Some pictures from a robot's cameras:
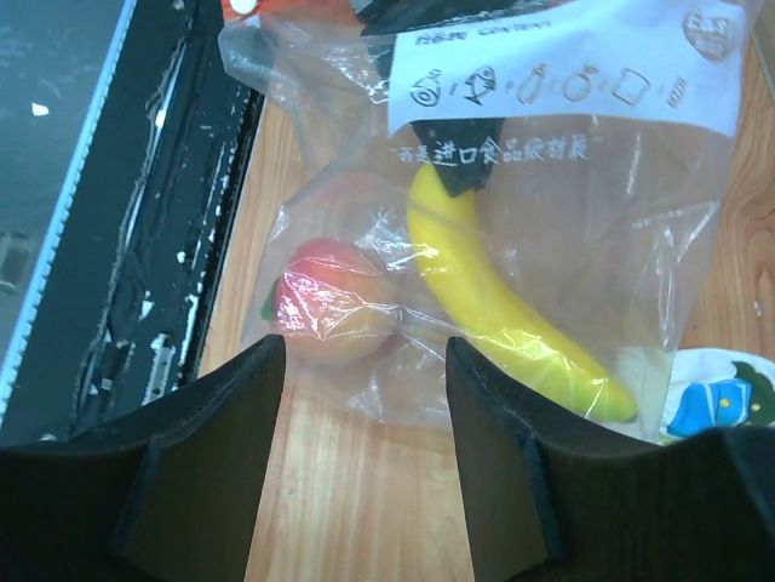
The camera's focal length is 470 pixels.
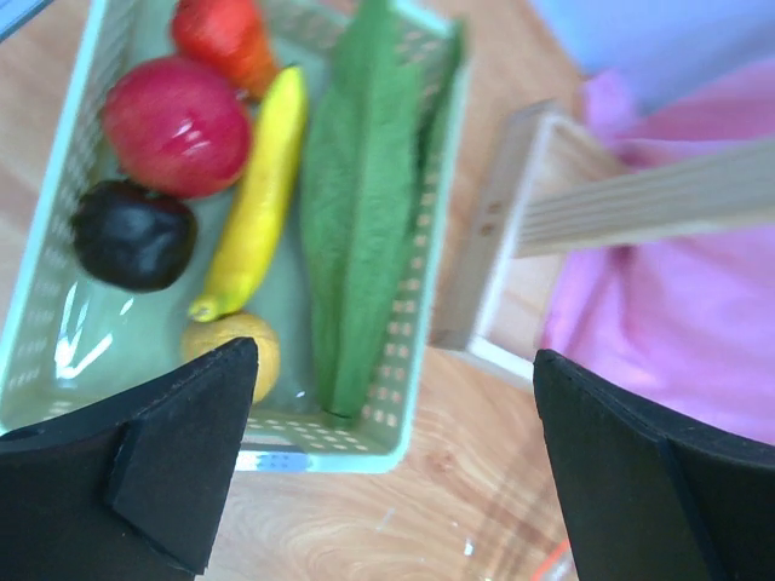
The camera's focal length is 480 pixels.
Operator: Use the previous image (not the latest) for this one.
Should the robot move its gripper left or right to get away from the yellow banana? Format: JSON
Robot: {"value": "left"}
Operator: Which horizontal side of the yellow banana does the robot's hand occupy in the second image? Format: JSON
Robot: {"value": "right"}
